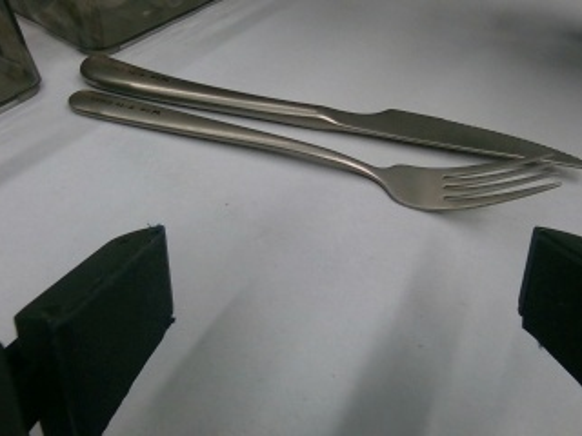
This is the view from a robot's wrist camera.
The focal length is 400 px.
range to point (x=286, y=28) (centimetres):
22.7
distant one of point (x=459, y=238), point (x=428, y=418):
point (x=459, y=238)
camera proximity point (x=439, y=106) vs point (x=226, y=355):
point (x=226, y=355)
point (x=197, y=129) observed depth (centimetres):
16.2
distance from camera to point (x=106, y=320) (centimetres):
6.8
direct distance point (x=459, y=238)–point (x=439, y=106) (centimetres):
8.4
